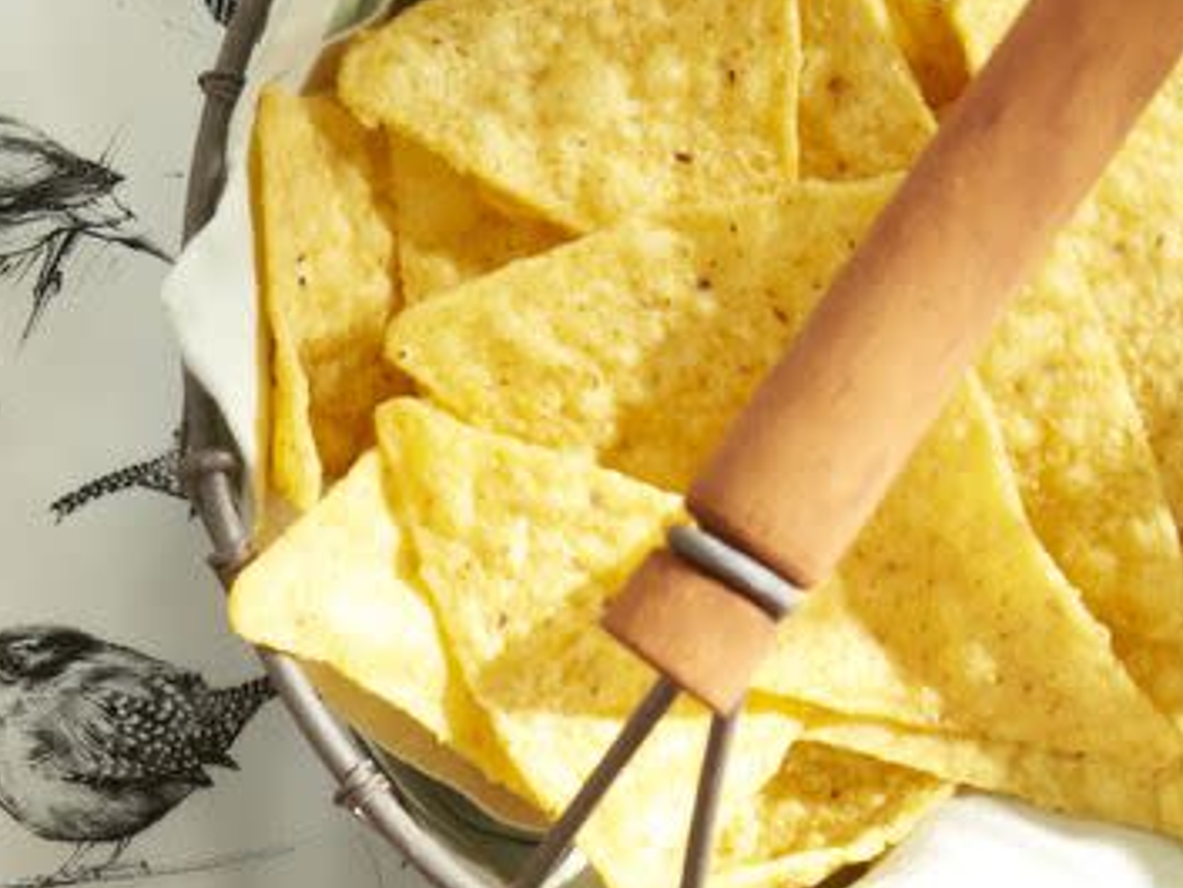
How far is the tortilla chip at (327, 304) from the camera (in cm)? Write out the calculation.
Endpoints: (278, 88), (295, 517)
True size ~ 5.3 cm
Apparent size = sqrt((295 - 278)**2 + (517 - 88)**2) = 429 px
Focal length ~ 7680 px
Distance = focal length * true size / apparent size = 7680 * 5.3 / 429 = 94.9 cm
